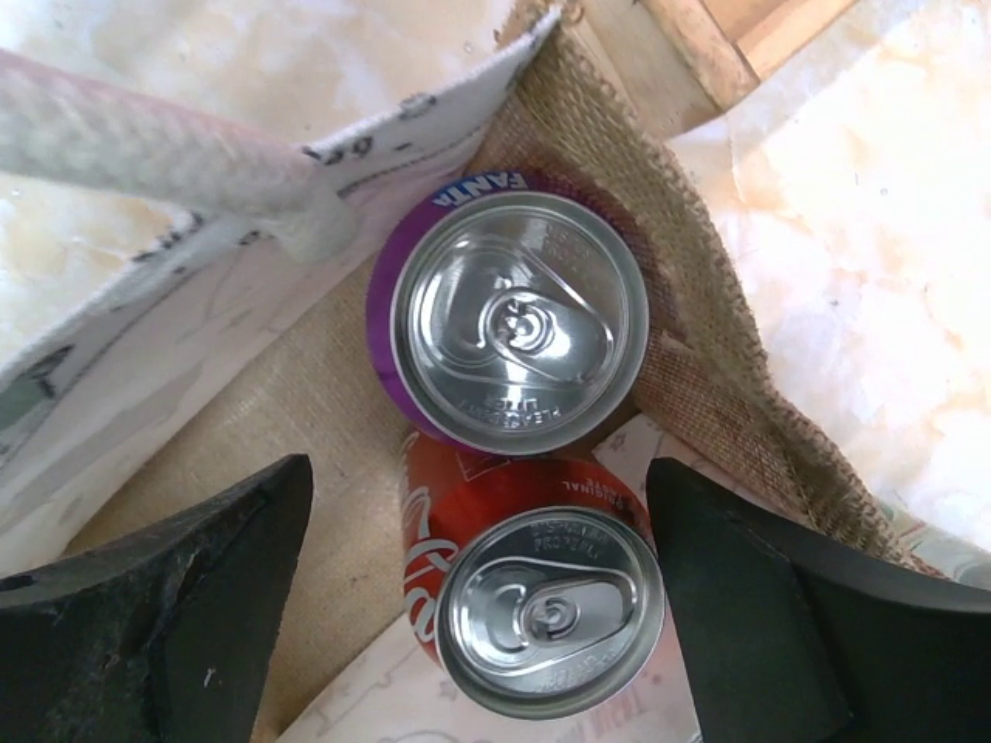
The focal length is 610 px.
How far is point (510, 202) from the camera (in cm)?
12.0
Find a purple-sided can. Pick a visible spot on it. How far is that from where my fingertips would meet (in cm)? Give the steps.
Where the fingertips would meet: pixel (480, 459), depth ≈ 14.9 cm
Purple-sided can: pixel (507, 305), depth ≈ 12.3 cm
Ahead = object depth - fingertip depth = 12.3 - 14.9 = -2.6 cm
Right of the fingertips ≈ 0.6 cm
Down from the fingertips ≈ -3.4 cm
Total distance = √(ahead² + right² + down²) = √((-2.6)² + 0.6² + (-3.4)²) = 4.3 cm
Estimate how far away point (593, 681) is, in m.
0.143
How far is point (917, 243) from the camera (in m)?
0.267
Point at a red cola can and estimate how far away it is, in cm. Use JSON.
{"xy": [534, 592], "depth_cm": 13.5}
